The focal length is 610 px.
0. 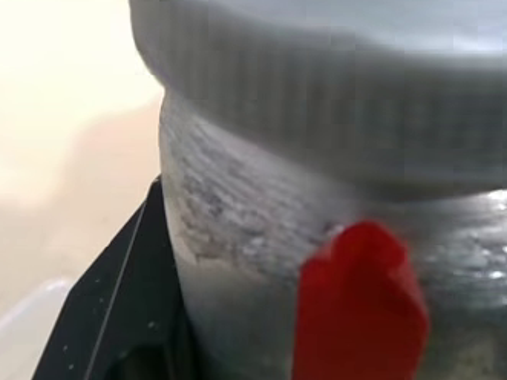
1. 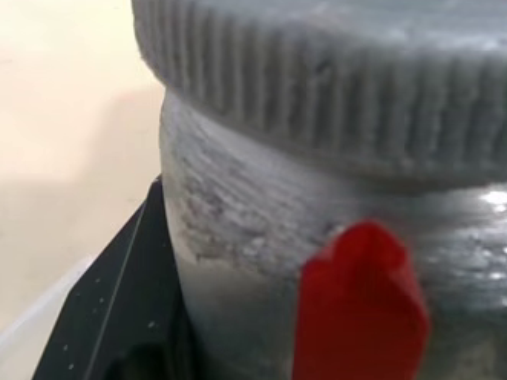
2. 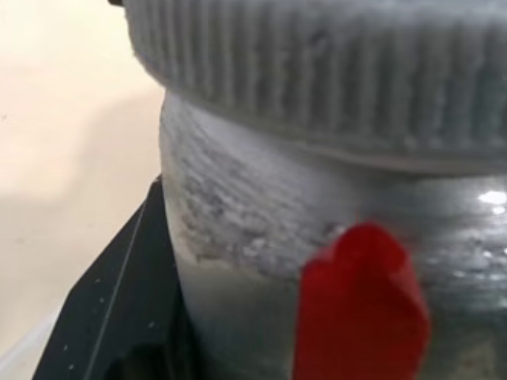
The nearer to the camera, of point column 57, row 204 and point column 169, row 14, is point column 169, row 14.
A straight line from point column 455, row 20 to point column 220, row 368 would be 4.2 cm long.
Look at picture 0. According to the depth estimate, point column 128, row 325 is 6.3 cm from the camera.
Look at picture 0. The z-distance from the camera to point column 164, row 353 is 6.2 cm.
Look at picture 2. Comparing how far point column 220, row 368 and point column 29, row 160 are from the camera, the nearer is point column 220, row 368.
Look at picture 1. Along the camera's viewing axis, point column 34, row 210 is 33.9 cm out.
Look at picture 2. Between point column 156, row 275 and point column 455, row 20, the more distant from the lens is point column 156, row 275.
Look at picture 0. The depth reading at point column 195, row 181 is 5.8 cm.
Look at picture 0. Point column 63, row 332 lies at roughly 6.5 cm from the camera.
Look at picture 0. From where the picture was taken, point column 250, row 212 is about 5.6 cm away.
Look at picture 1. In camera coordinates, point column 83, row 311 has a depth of 6.5 cm.
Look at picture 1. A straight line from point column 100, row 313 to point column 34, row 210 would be 29.3 cm long.
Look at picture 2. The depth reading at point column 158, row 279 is 6.8 cm.
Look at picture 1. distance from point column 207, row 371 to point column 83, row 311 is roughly 1.4 cm
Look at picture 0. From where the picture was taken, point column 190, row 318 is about 6.5 cm away.
